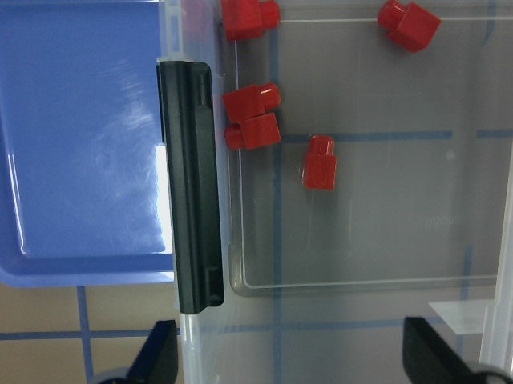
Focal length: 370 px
Input: Tell me the distance between the camera and the red block seen at <319, 170>. Measure in meters.
Output: approximately 0.394 meters
Input: How much do the fingers need to go left or right to get in line with the red block seen at <319, 170>? Measure in meters.
Output: 0.050 meters right
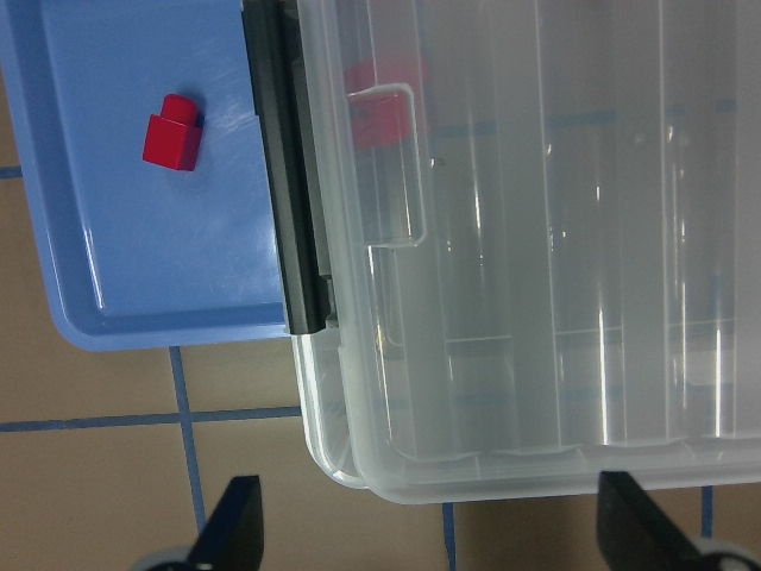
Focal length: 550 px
Input: Tell me the distance between the camera and the red block seen at <173, 137>. Measure in meters.
Output: approximately 0.437 meters
Input: How much do the fingers need to go left or right to get in line with the red block seen at <173, 137>? Measure in meters.
Output: 0.181 meters left
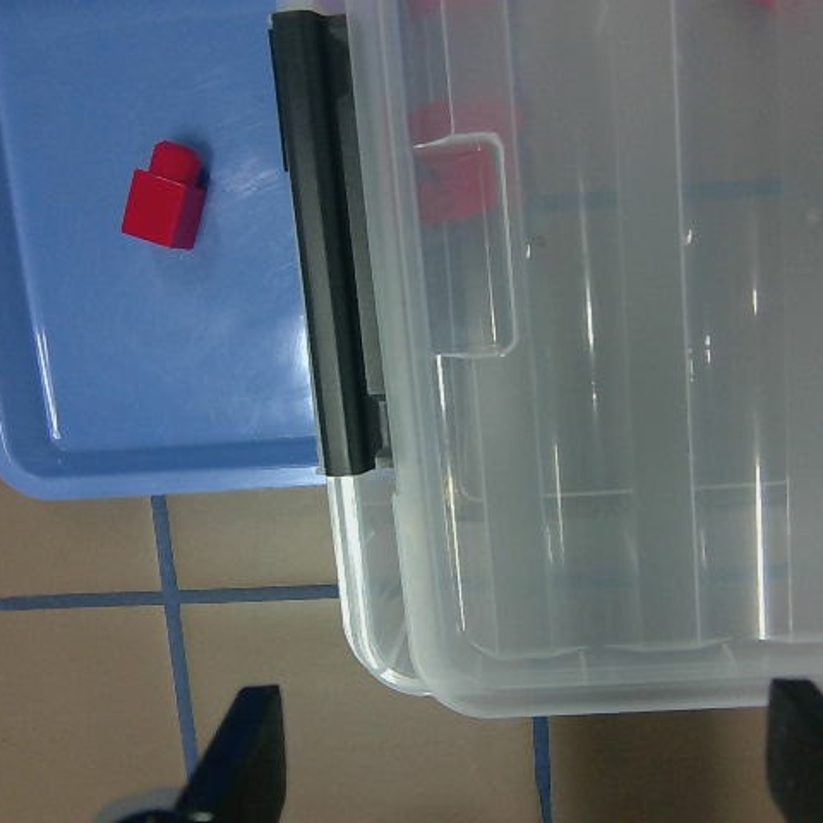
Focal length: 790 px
Input: Tell me the distance between the camera and the red block seen at <167, 198>. Measure in meters.
Output: approximately 0.449 meters
Input: How much do the fingers need to go left or right to get in line with the red block seen at <167, 198>? Measure in meters.
Output: 0.179 meters left
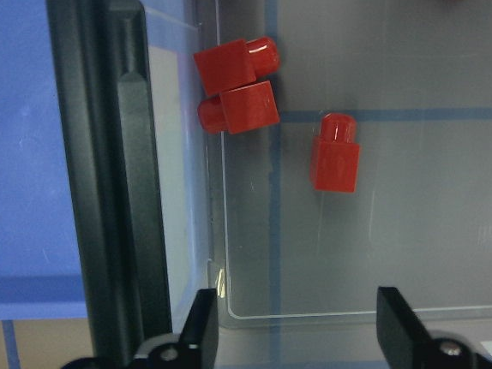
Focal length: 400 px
Input: Tell me the distance between the camera and the red block seen at <334, 159>. Measure in meters.
Output: approximately 0.293 meters
Input: How much do the fingers need to go left or right to get in line with the red block seen at <334, 159>? Measure in meters.
Output: 0.038 meters right
